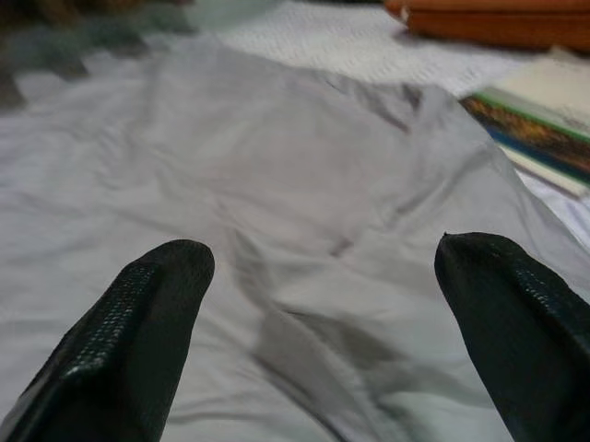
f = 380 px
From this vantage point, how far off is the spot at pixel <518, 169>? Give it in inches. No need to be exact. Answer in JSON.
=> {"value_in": 15}
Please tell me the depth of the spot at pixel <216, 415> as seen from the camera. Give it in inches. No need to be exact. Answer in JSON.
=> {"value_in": 8}
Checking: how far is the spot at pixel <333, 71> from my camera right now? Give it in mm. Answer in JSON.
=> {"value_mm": 677}
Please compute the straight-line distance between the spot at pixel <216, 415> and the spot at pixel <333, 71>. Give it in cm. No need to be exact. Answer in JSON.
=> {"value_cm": 62}
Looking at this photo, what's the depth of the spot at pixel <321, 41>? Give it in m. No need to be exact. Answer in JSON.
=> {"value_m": 0.80}
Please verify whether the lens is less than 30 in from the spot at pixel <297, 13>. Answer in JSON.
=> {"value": false}
